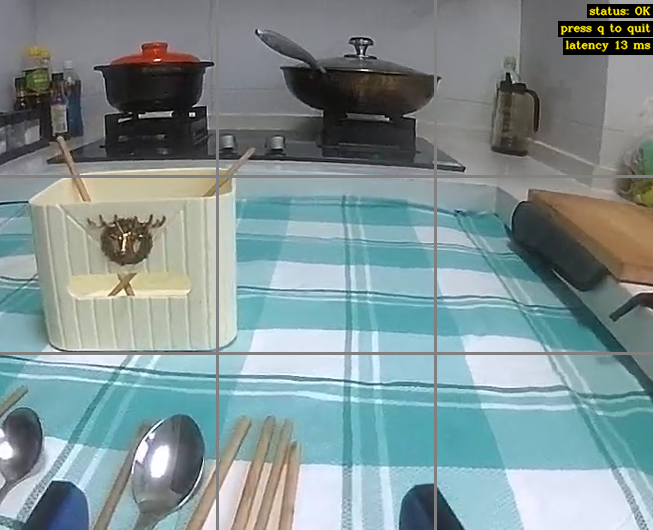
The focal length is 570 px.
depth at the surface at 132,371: 39.4 cm
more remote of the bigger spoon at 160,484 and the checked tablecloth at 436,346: the checked tablecloth
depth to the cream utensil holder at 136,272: 40.1 cm
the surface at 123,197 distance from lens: 49.5 cm
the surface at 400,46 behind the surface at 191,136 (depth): 23.6 cm
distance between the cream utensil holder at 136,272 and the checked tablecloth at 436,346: 24.5 cm
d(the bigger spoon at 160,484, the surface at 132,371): 14.3 cm
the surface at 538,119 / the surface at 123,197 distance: 103.4 cm
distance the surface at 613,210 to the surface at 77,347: 65.1 cm
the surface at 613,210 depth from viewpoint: 67.8 cm
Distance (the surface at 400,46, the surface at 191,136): 58.7 cm
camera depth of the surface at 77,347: 41.4 cm
